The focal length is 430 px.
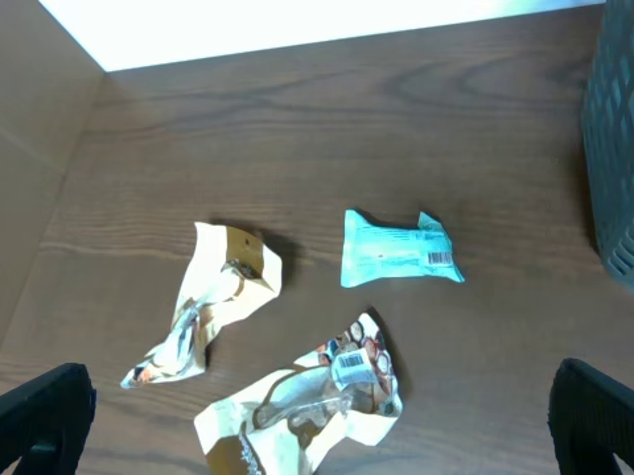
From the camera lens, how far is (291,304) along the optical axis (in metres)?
0.494

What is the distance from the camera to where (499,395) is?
0.405 meters

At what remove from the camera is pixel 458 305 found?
0.445 m

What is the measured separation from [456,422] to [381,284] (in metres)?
0.153

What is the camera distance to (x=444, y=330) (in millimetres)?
440

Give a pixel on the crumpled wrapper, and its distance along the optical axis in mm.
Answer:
(299,405), 436 mm

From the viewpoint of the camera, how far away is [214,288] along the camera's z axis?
47.8cm

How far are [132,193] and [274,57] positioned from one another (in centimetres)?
30.0

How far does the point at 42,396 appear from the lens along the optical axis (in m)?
0.075

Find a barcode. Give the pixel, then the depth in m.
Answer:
(437, 259), 0.433 m

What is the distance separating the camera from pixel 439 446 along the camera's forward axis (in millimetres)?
401

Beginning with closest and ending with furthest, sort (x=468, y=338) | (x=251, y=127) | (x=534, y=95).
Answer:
(x=468, y=338)
(x=534, y=95)
(x=251, y=127)

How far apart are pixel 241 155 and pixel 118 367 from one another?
0.323 m

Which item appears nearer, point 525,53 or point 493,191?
point 493,191

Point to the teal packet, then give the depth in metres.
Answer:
(388,247), 0.444 metres

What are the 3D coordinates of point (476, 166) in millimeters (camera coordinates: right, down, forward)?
(181, -81, 499)

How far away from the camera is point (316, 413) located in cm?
42.2

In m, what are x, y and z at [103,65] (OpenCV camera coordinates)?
(-0.387, -0.313, 0.755)

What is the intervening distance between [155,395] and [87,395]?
1.489ft

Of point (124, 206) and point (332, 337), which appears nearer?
point (332, 337)
